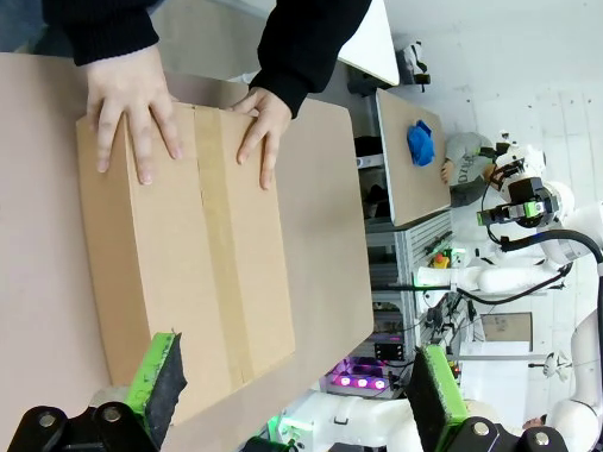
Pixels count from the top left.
Does the spot at (419, 295) lie beyond 130 centimetres of the camera? Answer in JSON.
Answer: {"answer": true}
Find the distance between the spot at (459, 87) and the camera. Use centimeters. Answer in JSON.
Answer: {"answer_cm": 299}
The spot at (419, 295) to the spot at (212, 262), how far? Use centimeters. Answer in JSON.
Answer: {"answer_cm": 153}
Estimate depth: the spot at (372, 293). Use centimeters. Answer in JSON.
Answer: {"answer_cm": 197}
How much more distant from the viewpoint is the spot at (246, 364) than the spot at (138, 359)? Use centimeters. Answer in JSON.
Answer: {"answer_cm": 10}
From this vantage point, how far off is the spot at (521, 75)? Use centimeters. Answer in JSON.
Answer: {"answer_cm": 273}
What's the distance to the spot at (212, 262) from the camera position? Use centimeters. Answer in JSON.
Answer: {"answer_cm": 50}
how far away is the spot at (246, 364) from the spot at (459, 87)
Use centimeters. Answer in JSON.
Answer: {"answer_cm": 302}
